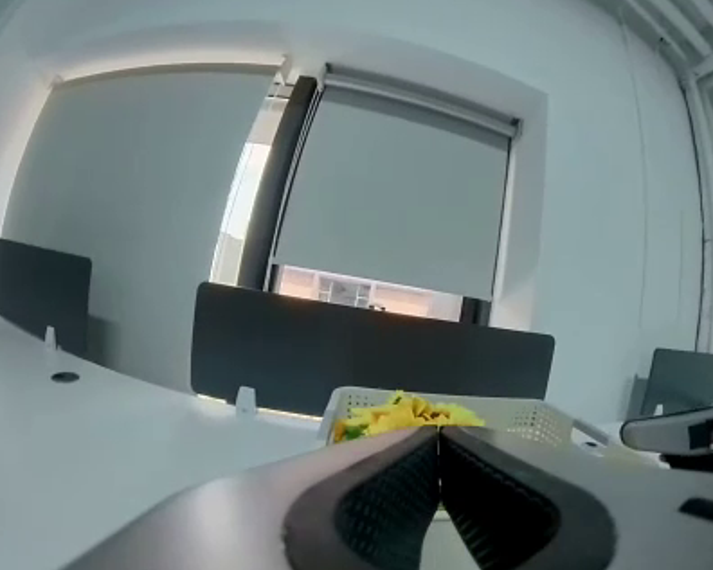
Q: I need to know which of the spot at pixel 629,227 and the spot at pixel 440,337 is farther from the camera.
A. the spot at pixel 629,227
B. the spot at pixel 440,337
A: A
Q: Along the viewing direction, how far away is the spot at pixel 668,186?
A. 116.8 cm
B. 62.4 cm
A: B
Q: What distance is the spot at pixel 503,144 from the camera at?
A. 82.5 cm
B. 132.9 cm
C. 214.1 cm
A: A
